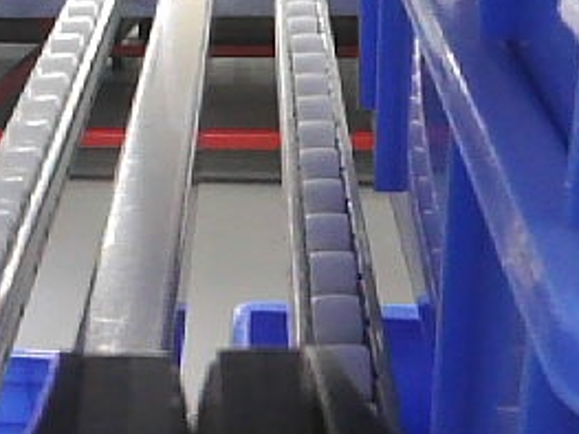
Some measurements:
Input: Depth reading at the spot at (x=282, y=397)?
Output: 10.7 cm.
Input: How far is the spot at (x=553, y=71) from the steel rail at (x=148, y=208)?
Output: 29.3 cm.
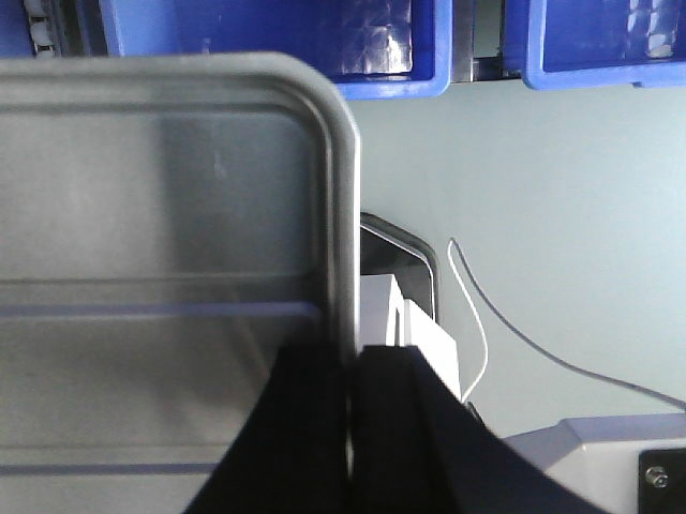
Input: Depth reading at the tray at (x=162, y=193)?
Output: 10.3 cm.
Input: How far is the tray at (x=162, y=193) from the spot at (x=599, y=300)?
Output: 105.1 cm.
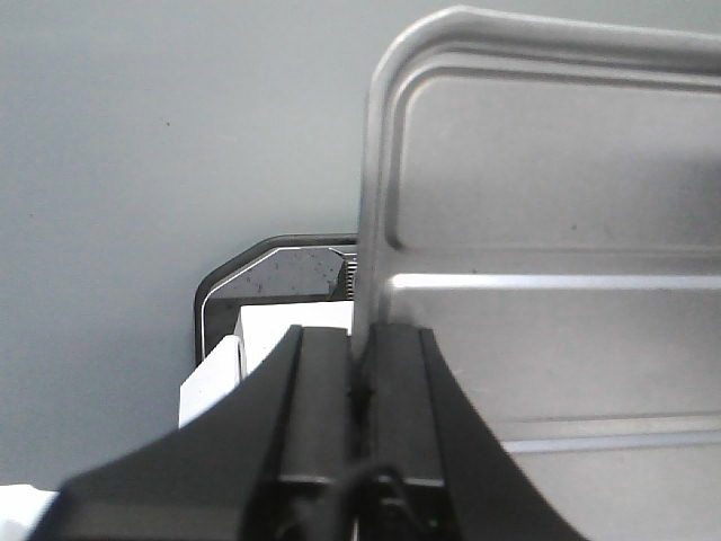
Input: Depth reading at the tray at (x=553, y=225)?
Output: 13.3 cm.
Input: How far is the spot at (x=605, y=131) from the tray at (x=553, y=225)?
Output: 2.4 cm.
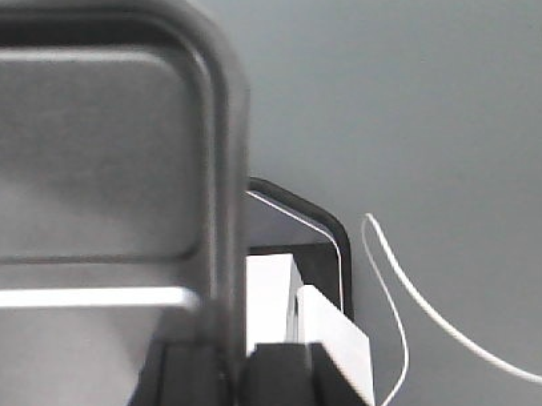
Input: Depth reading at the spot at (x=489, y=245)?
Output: 106.8 cm.
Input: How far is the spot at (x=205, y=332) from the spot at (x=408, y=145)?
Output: 92.5 cm.
